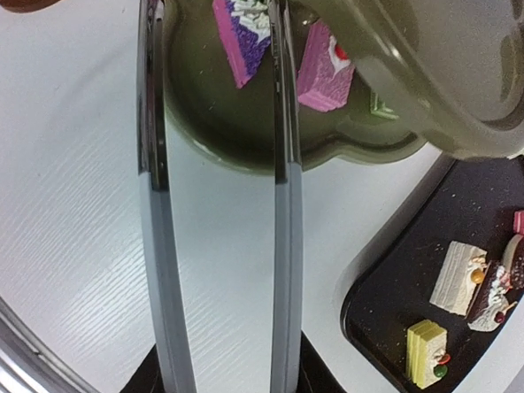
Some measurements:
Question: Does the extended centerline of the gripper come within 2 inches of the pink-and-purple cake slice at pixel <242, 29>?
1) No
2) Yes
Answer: 1)

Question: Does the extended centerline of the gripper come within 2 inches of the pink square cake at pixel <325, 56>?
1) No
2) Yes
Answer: 1)

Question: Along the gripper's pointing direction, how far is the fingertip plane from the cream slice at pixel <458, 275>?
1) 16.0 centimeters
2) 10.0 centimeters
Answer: 2)

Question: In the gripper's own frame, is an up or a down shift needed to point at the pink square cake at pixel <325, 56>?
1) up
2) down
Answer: 1)

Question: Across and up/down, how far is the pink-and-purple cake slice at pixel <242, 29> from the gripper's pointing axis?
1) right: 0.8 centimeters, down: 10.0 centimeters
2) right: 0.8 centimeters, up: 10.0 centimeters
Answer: 2)

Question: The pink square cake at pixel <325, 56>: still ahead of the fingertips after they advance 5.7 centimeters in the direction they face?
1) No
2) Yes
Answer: 2)

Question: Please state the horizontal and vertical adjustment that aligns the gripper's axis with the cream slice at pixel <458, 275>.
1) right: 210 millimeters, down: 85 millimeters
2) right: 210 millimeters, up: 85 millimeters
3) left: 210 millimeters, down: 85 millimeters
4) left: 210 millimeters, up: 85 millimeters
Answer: 1)

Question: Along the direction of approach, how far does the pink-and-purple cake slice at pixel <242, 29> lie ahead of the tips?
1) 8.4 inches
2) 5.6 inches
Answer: 2)

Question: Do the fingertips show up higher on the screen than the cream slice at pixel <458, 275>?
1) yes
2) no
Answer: 2)

